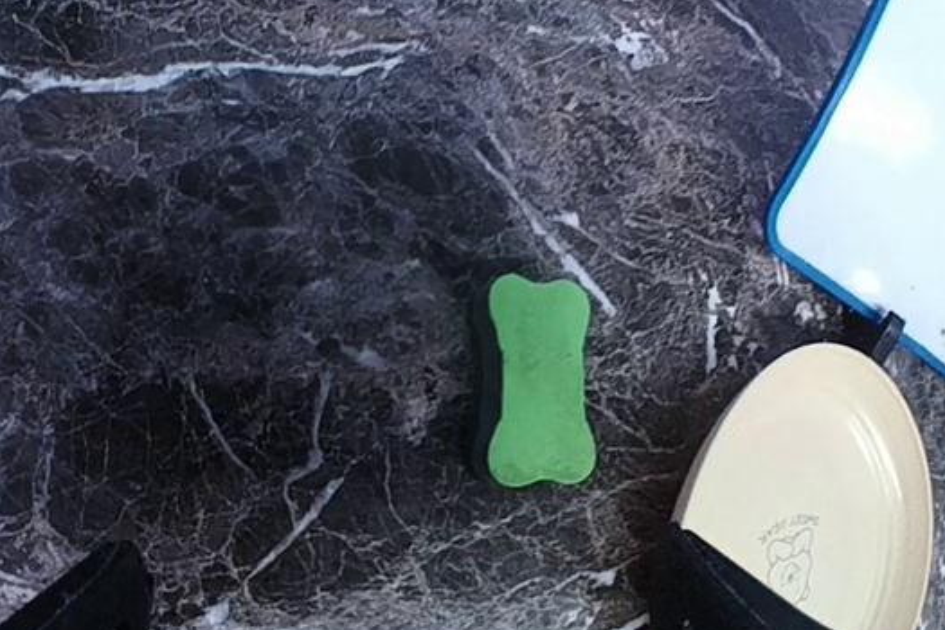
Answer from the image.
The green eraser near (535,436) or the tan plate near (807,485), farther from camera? the tan plate
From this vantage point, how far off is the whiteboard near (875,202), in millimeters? 225 millimeters
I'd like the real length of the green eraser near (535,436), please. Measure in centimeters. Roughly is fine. 7 centimeters
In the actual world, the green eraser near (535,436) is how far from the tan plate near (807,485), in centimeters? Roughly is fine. 16 centimeters
